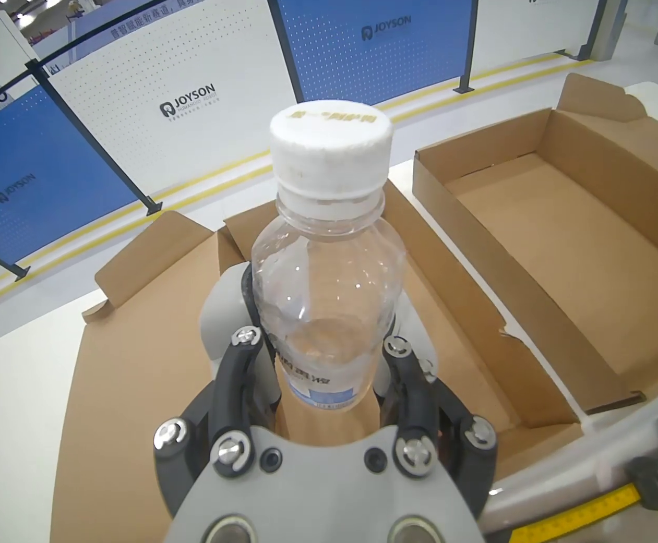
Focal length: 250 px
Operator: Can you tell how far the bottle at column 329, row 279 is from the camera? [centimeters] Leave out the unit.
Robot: 8.6
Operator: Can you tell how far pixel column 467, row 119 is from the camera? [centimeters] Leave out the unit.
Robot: 195.2
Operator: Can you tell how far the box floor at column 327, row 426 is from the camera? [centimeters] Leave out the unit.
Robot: 22.0
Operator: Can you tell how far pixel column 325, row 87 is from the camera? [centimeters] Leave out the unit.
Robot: 198.0
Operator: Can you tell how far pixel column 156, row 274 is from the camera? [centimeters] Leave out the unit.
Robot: 32.9
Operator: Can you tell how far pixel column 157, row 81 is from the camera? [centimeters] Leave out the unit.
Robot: 160.1
